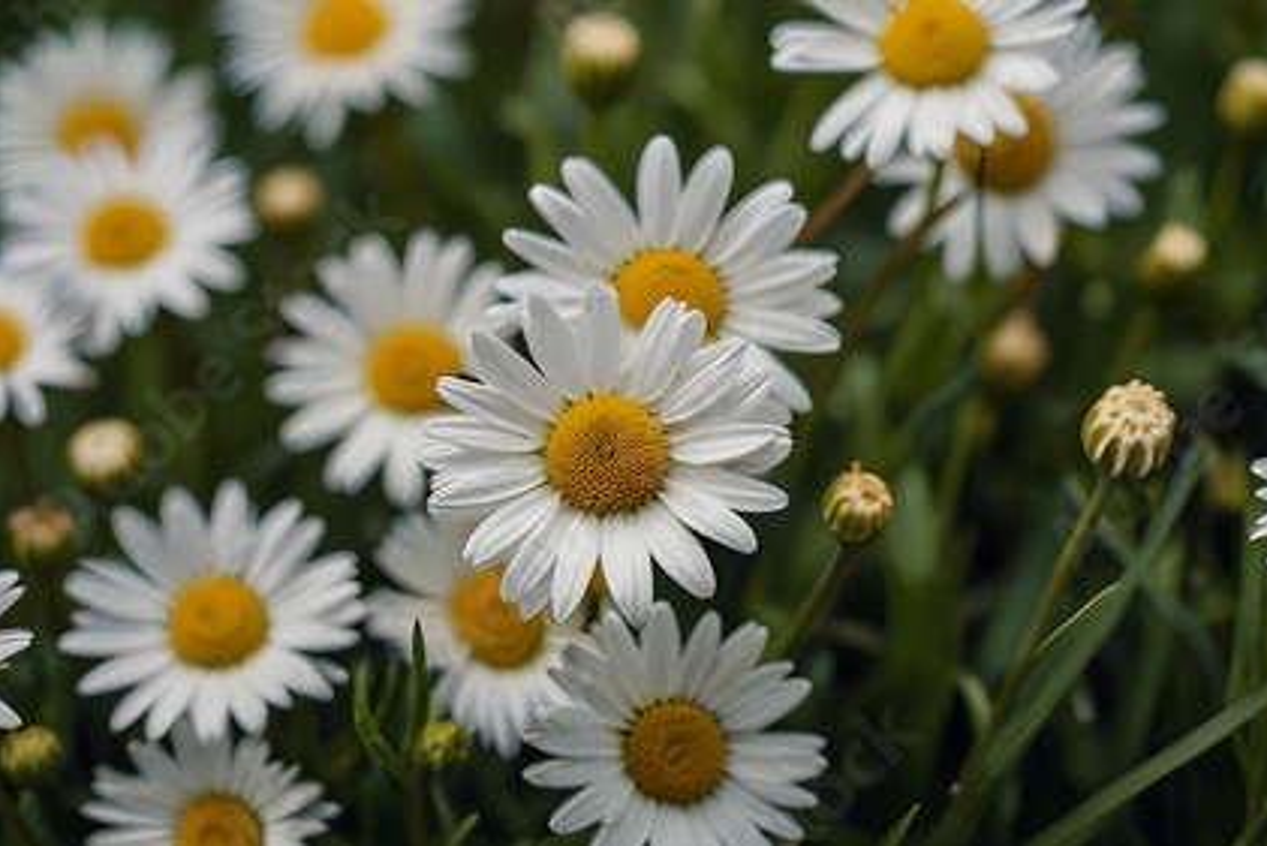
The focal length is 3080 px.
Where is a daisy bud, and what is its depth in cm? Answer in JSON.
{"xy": [1130, 432], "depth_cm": 36.3}
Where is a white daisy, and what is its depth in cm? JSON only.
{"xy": [603, 453], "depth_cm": 36.7}
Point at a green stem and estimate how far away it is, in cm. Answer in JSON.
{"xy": [1039, 624], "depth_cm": 37.5}
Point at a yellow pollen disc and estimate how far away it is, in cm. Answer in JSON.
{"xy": [606, 456], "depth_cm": 36.7}
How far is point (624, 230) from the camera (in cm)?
38.6
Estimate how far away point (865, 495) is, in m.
0.370
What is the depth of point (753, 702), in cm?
37.6
